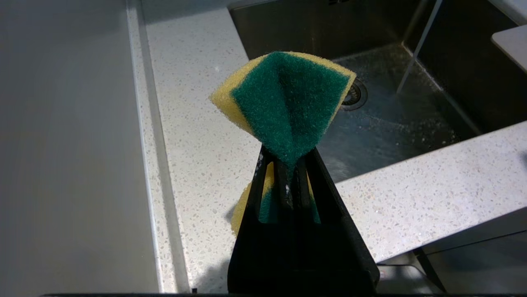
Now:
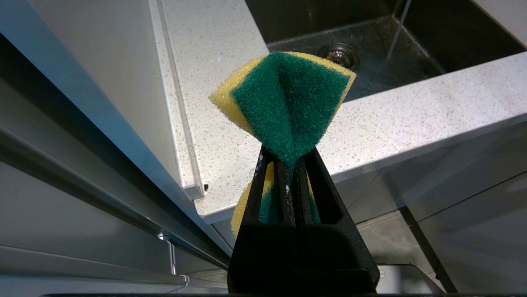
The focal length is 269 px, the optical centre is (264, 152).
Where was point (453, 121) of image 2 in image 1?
[484, 202]
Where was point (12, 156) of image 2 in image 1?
out of view
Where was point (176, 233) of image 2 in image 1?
out of view
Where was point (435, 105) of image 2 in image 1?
[461, 181]
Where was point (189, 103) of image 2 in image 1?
[175, 178]
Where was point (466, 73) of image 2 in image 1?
[496, 138]
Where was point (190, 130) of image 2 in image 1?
[175, 215]
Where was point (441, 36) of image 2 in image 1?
[457, 71]
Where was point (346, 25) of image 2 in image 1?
[353, 54]
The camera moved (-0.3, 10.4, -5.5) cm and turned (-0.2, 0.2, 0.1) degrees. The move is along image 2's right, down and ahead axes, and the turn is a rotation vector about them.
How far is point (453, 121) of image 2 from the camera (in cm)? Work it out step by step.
Match in image 1: (484, 202)
Lens distortion: small
Corrected for the turn = (484, 202) rotated by (0.2, -0.2, -0.1) degrees = (482, 201)
Shift in y = 201 - 121 = 80 px
Pixels from centre = 201 - 152 = 49 px
Depth = (focal length * move down - pixels from centre * move ahead) / shift = (269 * 10.4 - 49 * (-5.5)) / 80 = (2797.6 - (-269.5)) / 80 = 3067.1 / 80 = 38.3 cm
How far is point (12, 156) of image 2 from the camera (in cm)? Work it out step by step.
Match in image 1: out of view, so can't triangulate
Estimated depth ~ 14.1 cm
